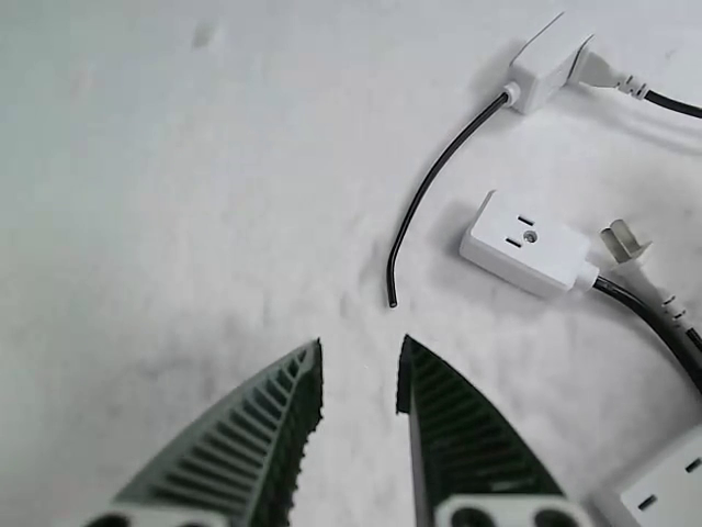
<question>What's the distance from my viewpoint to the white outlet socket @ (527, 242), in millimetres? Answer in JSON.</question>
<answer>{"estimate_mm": 211}</answer>
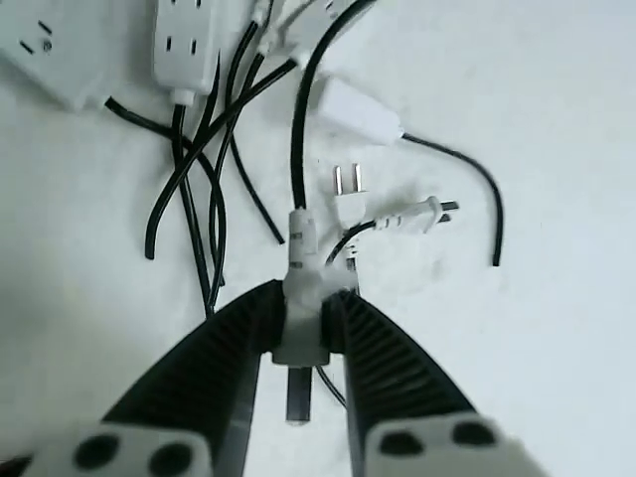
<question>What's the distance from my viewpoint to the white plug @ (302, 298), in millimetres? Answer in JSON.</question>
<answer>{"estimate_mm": 132}</answer>
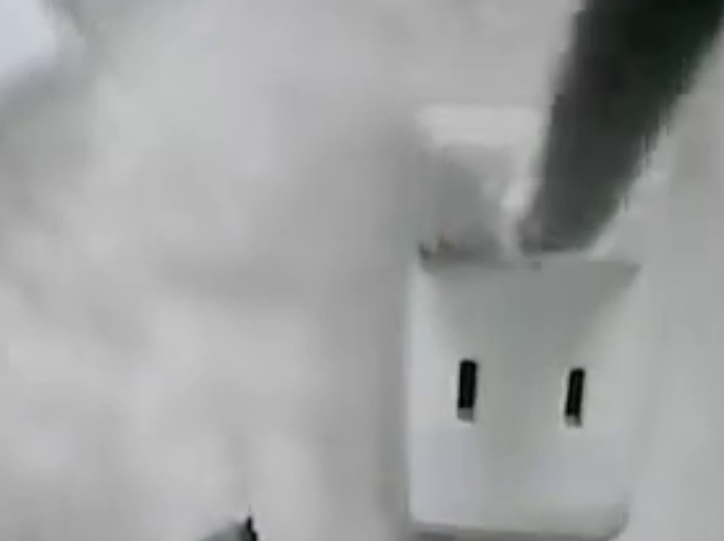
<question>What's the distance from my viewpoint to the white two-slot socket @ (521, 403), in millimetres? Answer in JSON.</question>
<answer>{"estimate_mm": 134}</answer>
